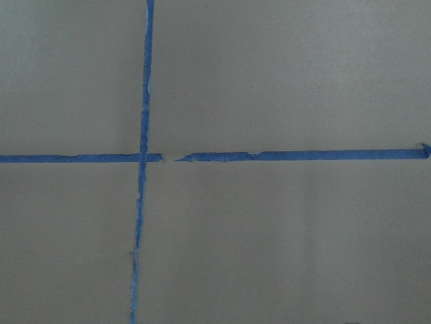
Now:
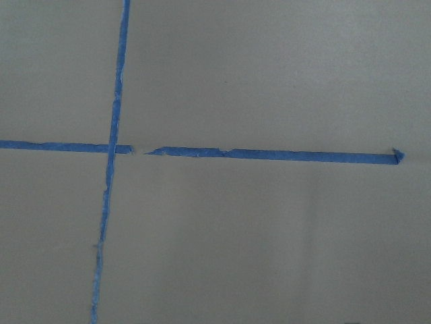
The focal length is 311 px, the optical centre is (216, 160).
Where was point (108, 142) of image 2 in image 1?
[138, 152]
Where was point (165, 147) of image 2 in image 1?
[195, 153]
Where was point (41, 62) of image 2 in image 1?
[69, 78]
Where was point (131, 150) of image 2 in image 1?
[162, 158]
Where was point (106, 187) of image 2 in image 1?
[139, 196]
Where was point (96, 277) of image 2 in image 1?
[134, 284]
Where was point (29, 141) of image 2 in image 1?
[62, 154]
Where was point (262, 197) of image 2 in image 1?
[293, 197]
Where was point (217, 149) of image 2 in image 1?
[246, 153]
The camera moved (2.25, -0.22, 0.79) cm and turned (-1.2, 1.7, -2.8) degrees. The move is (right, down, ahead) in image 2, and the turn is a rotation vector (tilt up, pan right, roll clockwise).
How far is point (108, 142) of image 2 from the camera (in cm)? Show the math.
In image 1: (138, 152)
Lens distortion: small
Without the rotation = (138, 152) rotated by (1.2, -1.7, 2.8) degrees = (129, 141)
Parallax in x = 129 - 108 = 21 px
Pixels from centre = 129 - 216 = -87 px
Depth = (focal length * move right - pixels from centre * move ahead) / parallax = (311 * 2.25 - (-87) * 0.79) / 21 = (699.75 - (-68.73)) / 21 = 768.48 / 21 = 36.6 cm
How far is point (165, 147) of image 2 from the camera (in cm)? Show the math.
In image 1: (195, 153)
Lens distortion: small
Without the rotation = (195, 153) rotated by (1.2, -1.7, 2.8) degrees = (186, 145)
Parallax in x = 186 - 165 = 21 px
Pixels from centre = 186 - 216 = -30 px
Depth = (focal length * move right - pixels from centre * move ahead) / parallax = (311 * 2.25 - (-30) * 0.79) / 21 = (699.75 - (-23.7)) / 21 = 723.45 / 21 = 34.5 cm
